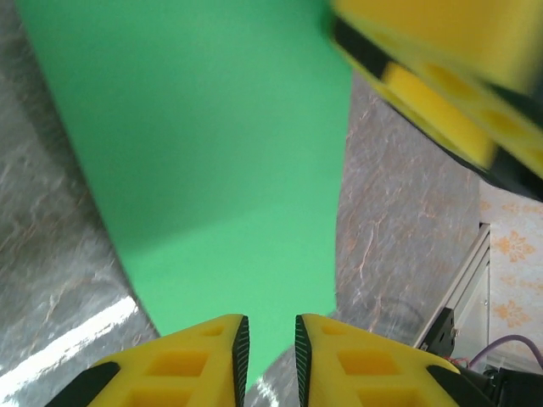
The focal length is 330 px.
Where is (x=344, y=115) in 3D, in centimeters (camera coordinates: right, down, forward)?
(5.2, -5.9, 22.3)

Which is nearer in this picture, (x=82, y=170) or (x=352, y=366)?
(x=352, y=366)

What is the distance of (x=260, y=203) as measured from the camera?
0.583ft

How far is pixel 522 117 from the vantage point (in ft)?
0.159

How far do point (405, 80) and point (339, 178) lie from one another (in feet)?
0.439

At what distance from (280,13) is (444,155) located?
11.04 inches

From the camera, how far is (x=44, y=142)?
0.348 feet

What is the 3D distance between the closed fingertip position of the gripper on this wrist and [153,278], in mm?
65

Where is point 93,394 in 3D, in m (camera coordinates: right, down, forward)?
(-0.028, 0.031, 0.054)

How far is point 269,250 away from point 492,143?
0.118m

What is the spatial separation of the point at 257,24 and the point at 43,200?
12.3cm

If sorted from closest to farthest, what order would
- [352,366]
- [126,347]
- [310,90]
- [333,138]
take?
[352,366] → [126,347] → [310,90] → [333,138]

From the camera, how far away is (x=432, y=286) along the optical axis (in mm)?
389

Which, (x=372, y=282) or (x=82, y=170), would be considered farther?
(x=372, y=282)

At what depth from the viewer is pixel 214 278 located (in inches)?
6.32

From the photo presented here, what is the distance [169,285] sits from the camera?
0.143 metres

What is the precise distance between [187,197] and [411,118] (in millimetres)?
93

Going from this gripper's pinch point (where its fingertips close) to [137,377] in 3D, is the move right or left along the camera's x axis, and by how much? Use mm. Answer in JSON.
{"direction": "left", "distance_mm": 24}

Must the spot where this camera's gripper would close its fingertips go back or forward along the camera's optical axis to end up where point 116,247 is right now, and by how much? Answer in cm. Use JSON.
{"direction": "forward", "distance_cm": 3.2}

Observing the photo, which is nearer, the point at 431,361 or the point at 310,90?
the point at 431,361

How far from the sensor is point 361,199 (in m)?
0.252

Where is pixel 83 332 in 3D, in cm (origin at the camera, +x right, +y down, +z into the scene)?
(-6.7, 4.7, 12.1)

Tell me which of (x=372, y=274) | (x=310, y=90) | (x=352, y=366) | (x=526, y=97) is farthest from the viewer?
(x=372, y=274)

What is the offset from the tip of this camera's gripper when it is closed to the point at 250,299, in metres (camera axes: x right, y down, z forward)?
(-0.010, 0.017, 0.086)

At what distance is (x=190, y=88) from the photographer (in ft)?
0.455

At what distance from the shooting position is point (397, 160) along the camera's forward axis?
11.34 inches

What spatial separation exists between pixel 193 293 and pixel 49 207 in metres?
0.070
